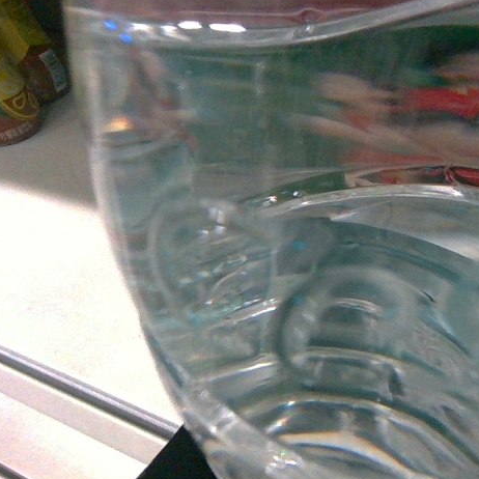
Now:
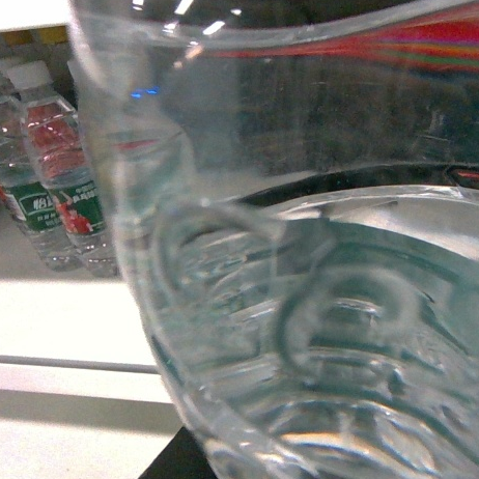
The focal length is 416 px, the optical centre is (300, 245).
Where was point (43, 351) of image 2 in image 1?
[158, 388]
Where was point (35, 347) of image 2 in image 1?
[145, 373]
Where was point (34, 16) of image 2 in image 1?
out of view
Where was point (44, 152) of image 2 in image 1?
out of view
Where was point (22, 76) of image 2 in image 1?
out of view
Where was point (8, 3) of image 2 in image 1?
out of view
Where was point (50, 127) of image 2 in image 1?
out of view
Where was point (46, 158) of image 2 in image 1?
out of view
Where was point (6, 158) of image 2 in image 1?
out of view
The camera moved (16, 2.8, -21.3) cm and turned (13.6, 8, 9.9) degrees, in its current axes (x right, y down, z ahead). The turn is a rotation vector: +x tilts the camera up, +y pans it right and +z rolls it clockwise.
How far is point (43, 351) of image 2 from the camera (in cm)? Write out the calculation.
Same point in image 1: (158, 388)
Lens distortion: small
Corrected for the turn = (158, 388) rotated by (-13.6, -8, -9.9) degrees = (107, 558)
Parallax in y = 558 − 351 = 207 px
Pixels from centre = 558 − 245 = 313 px
Depth = (focal length × move down − pixels from centre × move ahead) ÷ parallax = (416 × 2.8 − 313 × (-21.3)) ÷ 207 = (1164.8 − (-6666.9)) ÷ 207 = 7831.7 ÷ 207 = 37.8 cm
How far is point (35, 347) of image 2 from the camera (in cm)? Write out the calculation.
Same point in image 1: (145, 373)
Lens distortion: small
Corrected for the turn = (145, 373) rotated by (-13.6, -8, -9.9) degrees = (89, 542)
Parallax in y = 542 − 347 = 195 px
Pixels from centre = 542 − 245 = 297 px
Depth = (focal length × move down − pixels from centre × move ahead) ÷ parallax = (416 × 2.8 − 297 × (-21.3)) ÷ 195 = (1164.8 − (-6326.1)) ÷ 195 = 7490.9 ÷ 195 = 38.4 cm
